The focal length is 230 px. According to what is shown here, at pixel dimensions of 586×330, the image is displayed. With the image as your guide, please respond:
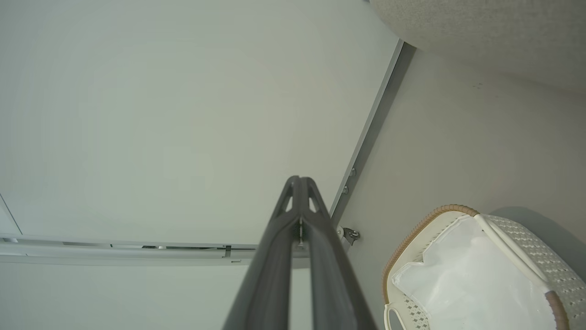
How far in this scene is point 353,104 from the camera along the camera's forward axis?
715 mm

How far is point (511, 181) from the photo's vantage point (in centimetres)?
40.2

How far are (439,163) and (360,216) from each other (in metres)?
0.385

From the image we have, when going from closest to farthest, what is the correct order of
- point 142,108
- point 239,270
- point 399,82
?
point 142,108 → point 399,82 → point 239,270

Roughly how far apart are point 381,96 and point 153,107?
0.687 m

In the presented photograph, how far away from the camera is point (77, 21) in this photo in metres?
0.498

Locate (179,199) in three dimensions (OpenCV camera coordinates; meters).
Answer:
(-0.409, 0.127, 0.805)

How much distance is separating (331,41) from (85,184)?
88.9cm

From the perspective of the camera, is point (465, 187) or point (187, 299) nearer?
point (465, 187)

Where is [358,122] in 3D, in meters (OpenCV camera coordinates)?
(0.220, -0.139, 0.751)

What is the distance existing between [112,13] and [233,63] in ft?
0.968

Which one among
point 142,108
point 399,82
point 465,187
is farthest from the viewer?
point 399,82

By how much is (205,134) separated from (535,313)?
79.7cm

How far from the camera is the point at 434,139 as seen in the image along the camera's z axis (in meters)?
0.581

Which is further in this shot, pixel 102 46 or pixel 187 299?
pixel 187 299

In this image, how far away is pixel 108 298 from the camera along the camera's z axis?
0.699m

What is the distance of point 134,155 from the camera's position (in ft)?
2.274

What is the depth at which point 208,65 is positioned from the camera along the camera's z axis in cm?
59.9

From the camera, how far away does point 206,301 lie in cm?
75.0

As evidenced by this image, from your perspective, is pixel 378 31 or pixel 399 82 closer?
pixel 378 31

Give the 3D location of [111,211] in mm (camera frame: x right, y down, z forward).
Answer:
(-648, 172, 787)

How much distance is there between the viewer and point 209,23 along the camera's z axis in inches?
21.68

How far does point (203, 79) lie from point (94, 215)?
25.41 inches
